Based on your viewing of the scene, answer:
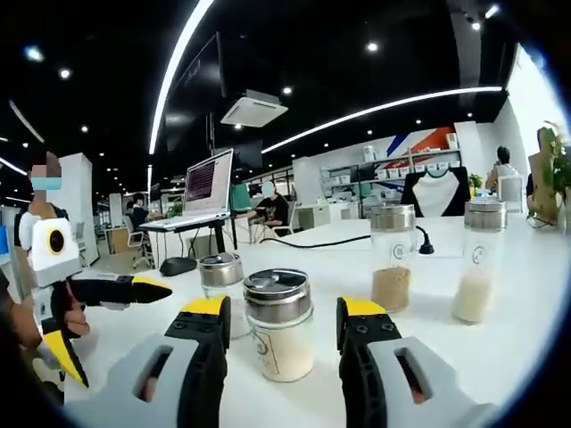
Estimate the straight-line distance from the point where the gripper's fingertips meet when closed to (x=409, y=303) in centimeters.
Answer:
17.5

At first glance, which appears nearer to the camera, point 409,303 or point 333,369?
point 333,369

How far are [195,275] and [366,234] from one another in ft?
1.892

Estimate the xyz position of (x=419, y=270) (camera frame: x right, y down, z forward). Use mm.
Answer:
(255, 106, 274)

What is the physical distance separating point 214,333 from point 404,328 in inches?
7.49

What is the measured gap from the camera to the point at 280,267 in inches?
14.43

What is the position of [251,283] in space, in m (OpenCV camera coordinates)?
(-0.019, 0.042, 0.106)

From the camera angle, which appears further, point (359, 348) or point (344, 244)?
point (344, 244)

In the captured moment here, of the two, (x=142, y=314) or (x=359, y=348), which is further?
(x=142, y=314)

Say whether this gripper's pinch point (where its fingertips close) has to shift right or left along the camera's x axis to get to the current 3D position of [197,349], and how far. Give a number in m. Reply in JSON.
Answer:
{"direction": "left", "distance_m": 0.041}

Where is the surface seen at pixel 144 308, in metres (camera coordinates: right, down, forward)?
(-0.188, 0.129, 0.178)

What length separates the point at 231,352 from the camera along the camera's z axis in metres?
0.134

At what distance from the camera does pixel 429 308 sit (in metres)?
0.160

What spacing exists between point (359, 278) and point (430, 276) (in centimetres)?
13.5

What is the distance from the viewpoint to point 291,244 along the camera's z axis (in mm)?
547

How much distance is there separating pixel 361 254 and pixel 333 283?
174 mm

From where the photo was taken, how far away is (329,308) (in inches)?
8.20

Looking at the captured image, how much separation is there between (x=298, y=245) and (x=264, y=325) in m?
0.437

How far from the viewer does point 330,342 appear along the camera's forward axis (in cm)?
14.6

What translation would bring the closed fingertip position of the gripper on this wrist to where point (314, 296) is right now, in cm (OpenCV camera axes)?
(3.2, 6.1, 11.7)

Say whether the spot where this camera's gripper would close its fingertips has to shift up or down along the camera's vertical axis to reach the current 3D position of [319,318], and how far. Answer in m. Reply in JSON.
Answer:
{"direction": "down", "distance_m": 0.065}

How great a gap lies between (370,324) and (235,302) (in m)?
0.127

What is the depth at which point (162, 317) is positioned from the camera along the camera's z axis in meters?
0.170

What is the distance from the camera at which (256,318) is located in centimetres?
9.6

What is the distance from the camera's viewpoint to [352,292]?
245 millimetres

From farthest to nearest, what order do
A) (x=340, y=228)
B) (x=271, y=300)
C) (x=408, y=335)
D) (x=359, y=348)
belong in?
(x=340, y=228)
(x=408, y=335)
(x=271, y=300)
(x=359, y=348)

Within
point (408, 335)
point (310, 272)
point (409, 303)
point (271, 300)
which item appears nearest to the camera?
point (271, 300)
